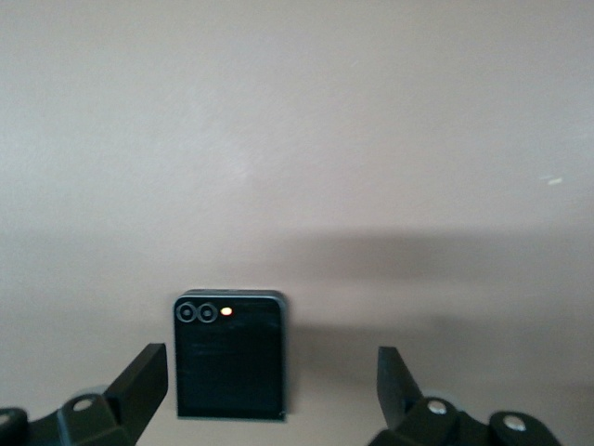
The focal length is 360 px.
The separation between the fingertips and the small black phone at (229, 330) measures 6.9 centimetres.
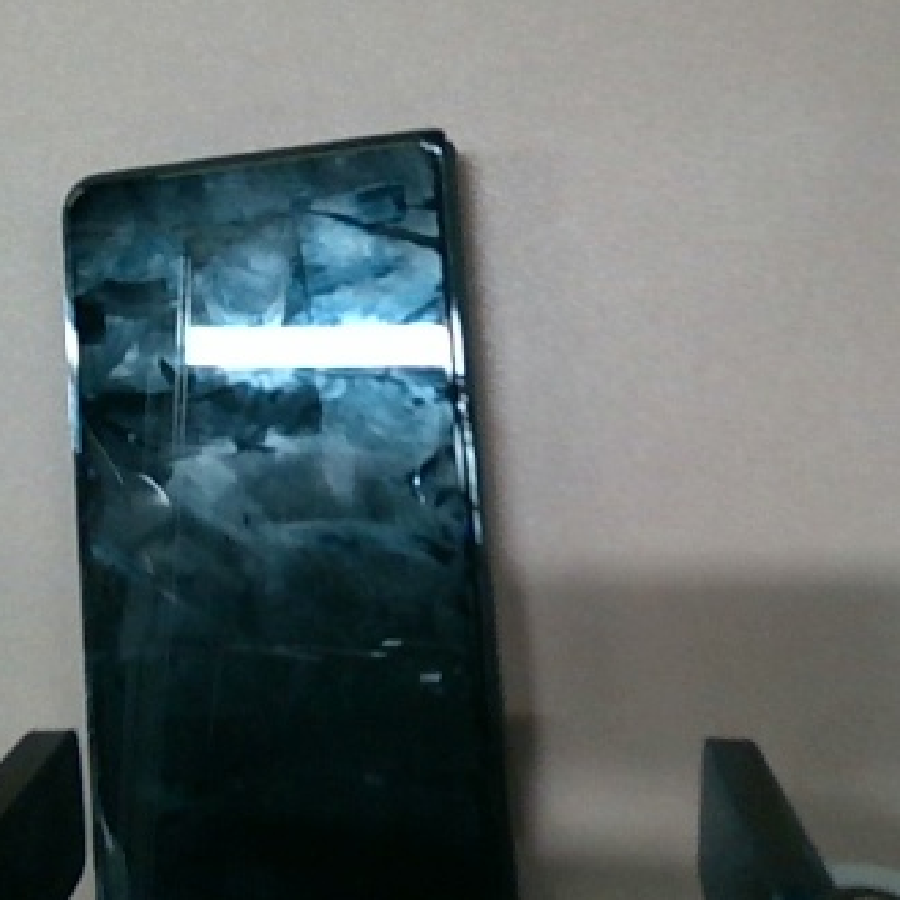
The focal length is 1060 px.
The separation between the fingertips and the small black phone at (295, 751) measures 2.6 centimetres.
